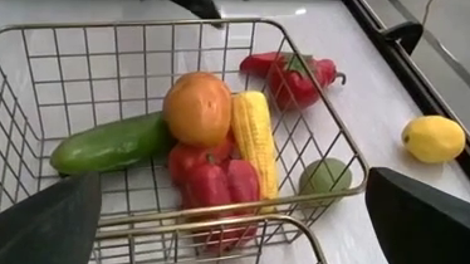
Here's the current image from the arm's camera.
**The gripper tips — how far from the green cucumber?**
About 29.4 centimetres

